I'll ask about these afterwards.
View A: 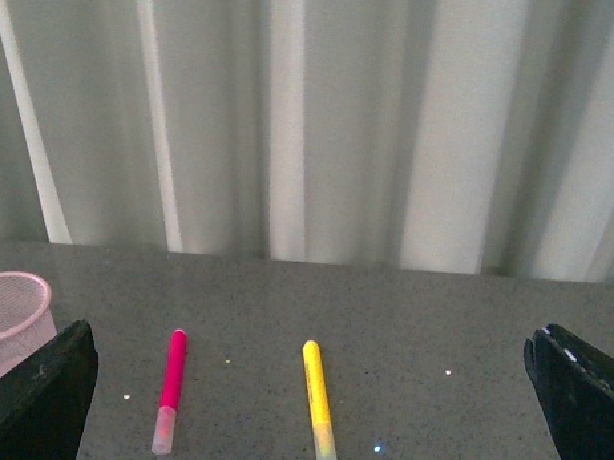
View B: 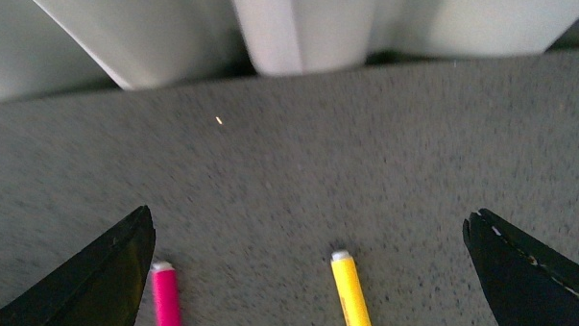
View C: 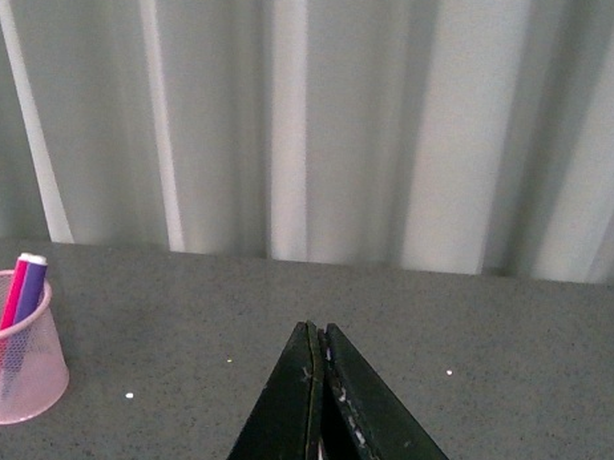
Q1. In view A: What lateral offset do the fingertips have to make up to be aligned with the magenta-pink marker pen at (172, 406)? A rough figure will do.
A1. 8 cm to the left

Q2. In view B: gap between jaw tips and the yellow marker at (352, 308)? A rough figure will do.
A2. about 18 cm

